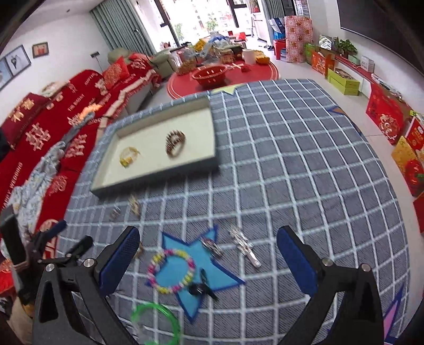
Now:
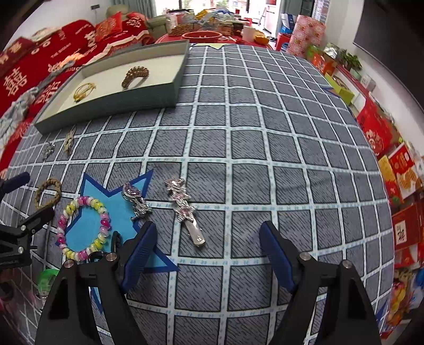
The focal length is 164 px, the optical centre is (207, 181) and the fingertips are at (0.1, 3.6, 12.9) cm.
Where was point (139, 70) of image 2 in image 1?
[176, 135]
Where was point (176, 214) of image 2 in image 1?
[240, 250]
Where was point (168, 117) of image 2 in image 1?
[216, 180]
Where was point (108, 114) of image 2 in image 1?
[163, 179]
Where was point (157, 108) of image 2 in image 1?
[204, 171]
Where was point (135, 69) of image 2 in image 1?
[172, 134]
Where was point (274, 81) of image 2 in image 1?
[287, 121]
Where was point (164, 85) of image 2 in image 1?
[209, 159]
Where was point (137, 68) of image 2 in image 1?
[173, 133]
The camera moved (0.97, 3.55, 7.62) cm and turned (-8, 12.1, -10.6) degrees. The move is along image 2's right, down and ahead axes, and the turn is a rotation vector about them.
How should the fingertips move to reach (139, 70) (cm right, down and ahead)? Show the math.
Match in image 1: (176, 135)
Lens distortion: too large to triangulate
Depth by eye ≈ 20.7 cm
Right of the camera ≈ -11.2 cm
Down from the camera ≈ -18.3 cm
From the fingertips = (right, down, depth) - fingertips = (-11.2, -18.3, 20.7) - (0.1, 3.6, 12.9) = (-11.3, -21.9, 7.8) cm
Between the fingers? no
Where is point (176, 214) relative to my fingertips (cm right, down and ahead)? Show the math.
Match in image 1: (240, 250)
Lens distortion: too large to triangulate
Depth by eye ≈ 12.7 cm
Right of the camera = (x - centre x) · depth / focal length = (176 - 207) · 12.7 / 164 = -2.4 cm
Down from the camera = (y - centre y) · depth / focal length = (214 - 181) · 12.7 / 164 = 2.6 cm
From the fingertips = (right, down, depth) - fingertips = (-2.4, 2.6, 12.7) - (0.1, 3.6, 12.9) = (-2.5, -1.0, -0.2) cm
Between the fingers? maybe
